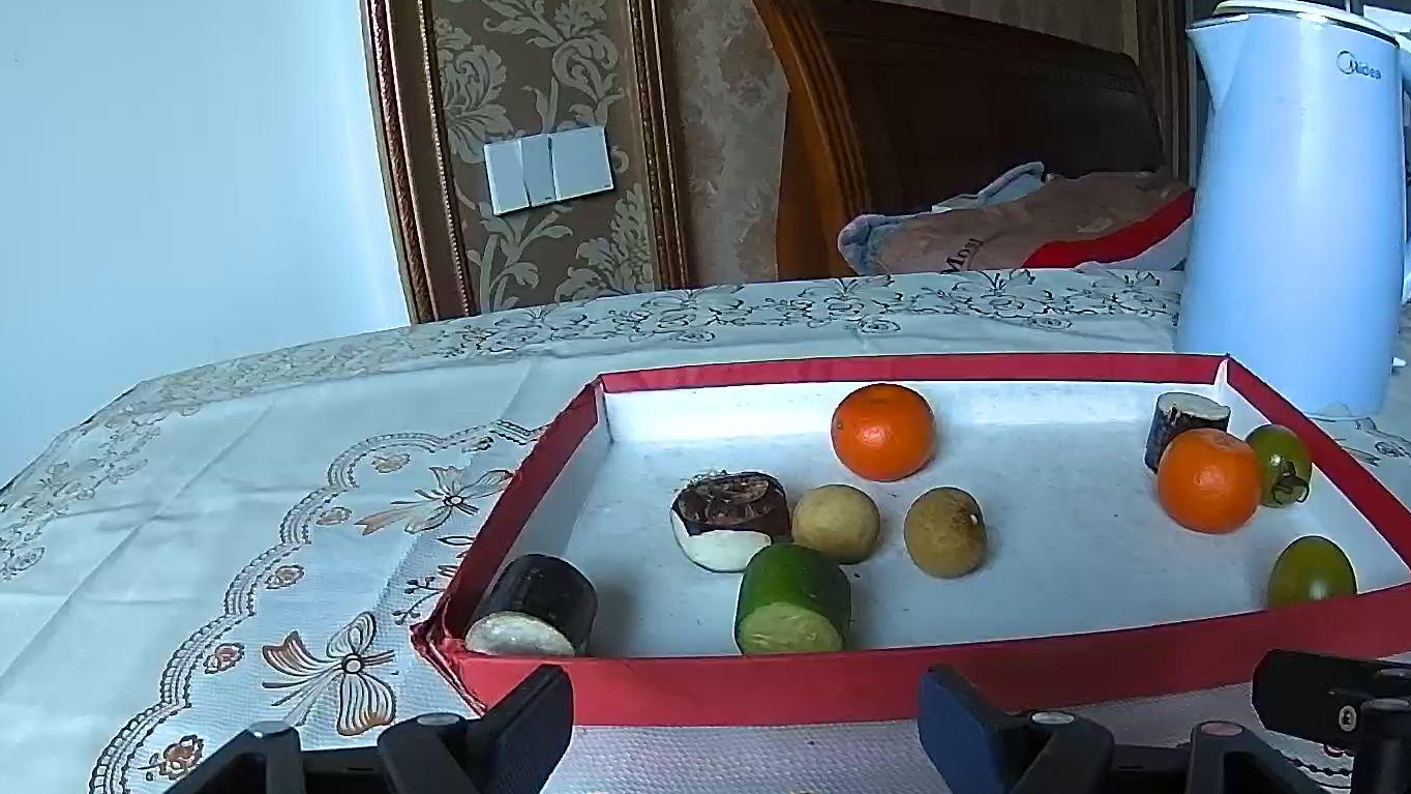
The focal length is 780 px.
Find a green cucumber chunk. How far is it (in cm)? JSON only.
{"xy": [797, 596], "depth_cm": 20.7}
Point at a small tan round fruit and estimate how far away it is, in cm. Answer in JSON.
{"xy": [947, 521], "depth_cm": 24.7}
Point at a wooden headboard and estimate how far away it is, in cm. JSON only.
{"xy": [911, 106], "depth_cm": 127.1}
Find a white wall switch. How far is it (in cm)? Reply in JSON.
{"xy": [504, 162], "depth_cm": 85.6}
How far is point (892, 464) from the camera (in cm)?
31.0
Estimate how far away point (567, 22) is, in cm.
85.0
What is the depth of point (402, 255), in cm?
80.4
